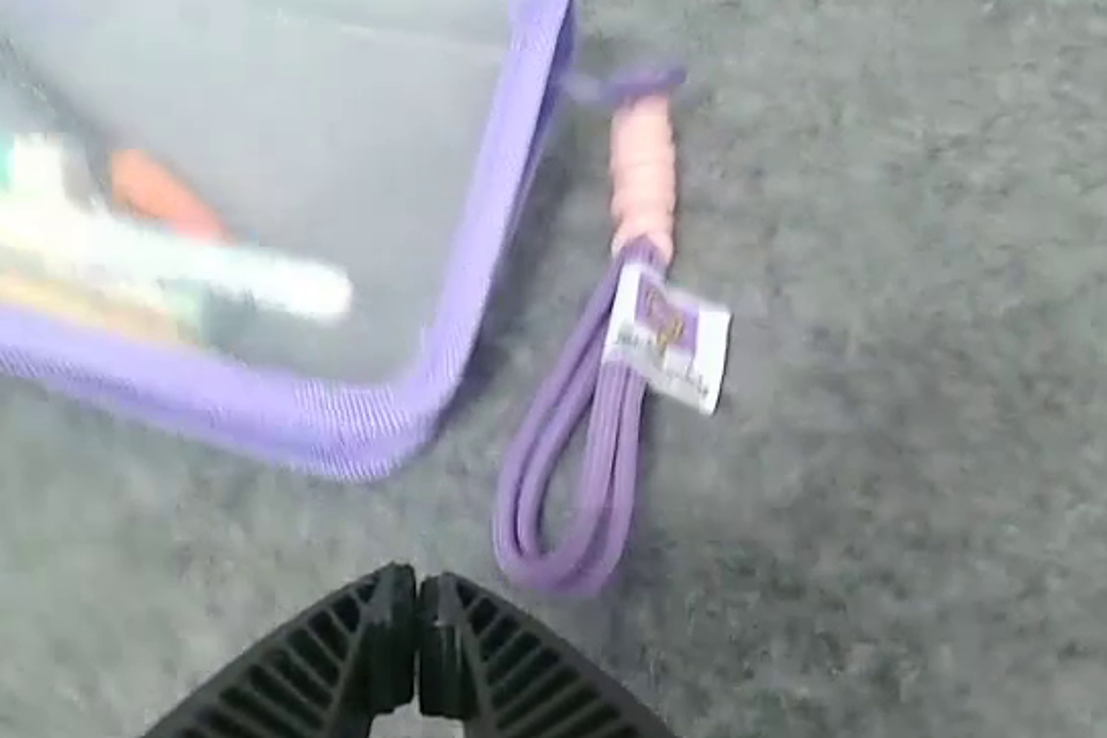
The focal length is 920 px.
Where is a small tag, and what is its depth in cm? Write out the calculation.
Location: (667, 335)
Edges: (613, 308), (725, 368)
Size in pixels = √((725 - 613)² + (368 - 308)²) = 127 px
Real size ≈ 2.9 cm
Depth = focal length · real size / size in pixels = 920 · 2.9 / 127 = 21.0 cm
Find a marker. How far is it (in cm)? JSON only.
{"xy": [141, 186], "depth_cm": 24.2}
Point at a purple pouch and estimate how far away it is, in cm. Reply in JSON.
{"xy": [374, 135], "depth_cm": 24.1}
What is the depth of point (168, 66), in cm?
25.3
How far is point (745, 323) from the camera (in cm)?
21.4
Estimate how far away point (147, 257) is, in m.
0.233
